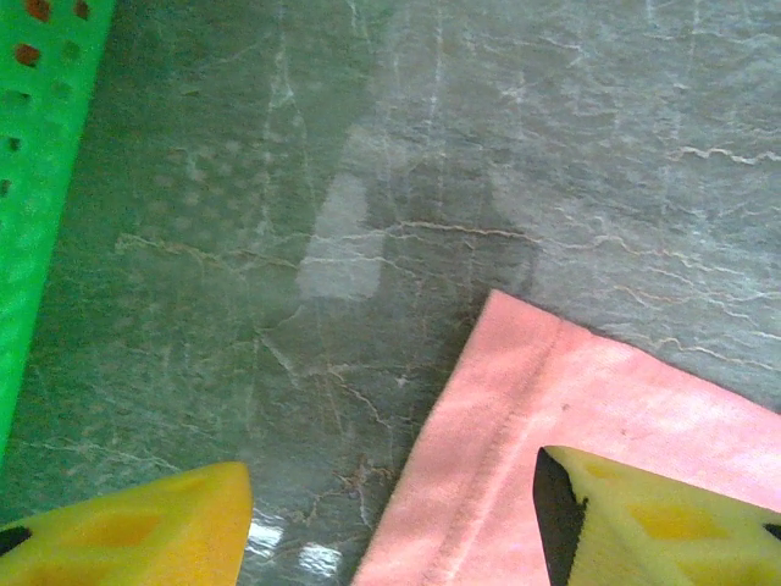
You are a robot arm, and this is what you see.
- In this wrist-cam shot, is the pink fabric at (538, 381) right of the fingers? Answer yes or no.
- Yes.
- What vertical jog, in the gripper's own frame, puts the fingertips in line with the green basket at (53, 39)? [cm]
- Up 7.6 cm.
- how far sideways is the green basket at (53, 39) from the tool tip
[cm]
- Left 5.9 cm.
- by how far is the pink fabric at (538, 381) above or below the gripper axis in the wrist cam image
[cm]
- Up 0.6 cm.
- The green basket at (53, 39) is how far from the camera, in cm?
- Approx. 8.3 cm.
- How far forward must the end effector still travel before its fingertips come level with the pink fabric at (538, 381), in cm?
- Approx. 2.2 cm.
